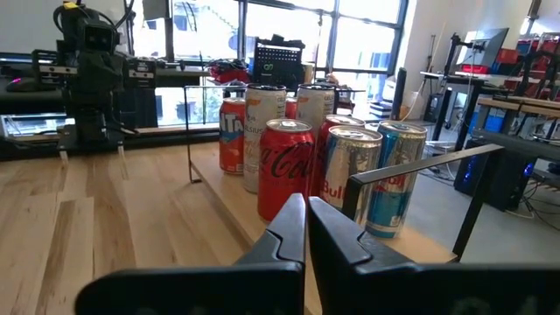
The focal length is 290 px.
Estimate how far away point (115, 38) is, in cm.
49.9
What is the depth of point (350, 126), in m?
0.30
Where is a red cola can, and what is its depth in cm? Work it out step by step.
Location: (286, 139)
Endpoints: (259, 169), (310, 171)
Apparent size = sqrt((310 - 259)**2 + (171 - 169)**2) = 51 px
Physical size ~ 6.0 cm
Distance from the camera = focal length * physical size / apparent size = 290 * 6.0 / 51 = 34.1 cm
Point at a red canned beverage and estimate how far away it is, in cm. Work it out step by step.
Location: (232, 109)
Endpoints: (232, 98), (232, 172)
Apparent size = 172 - 98 = 74 px
Physical size ~ 12.1 cm
Distance from the camera = focal length * physical size / apparent size = 290 * 12.1 / 74 = 47.4 cm
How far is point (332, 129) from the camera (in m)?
0.29
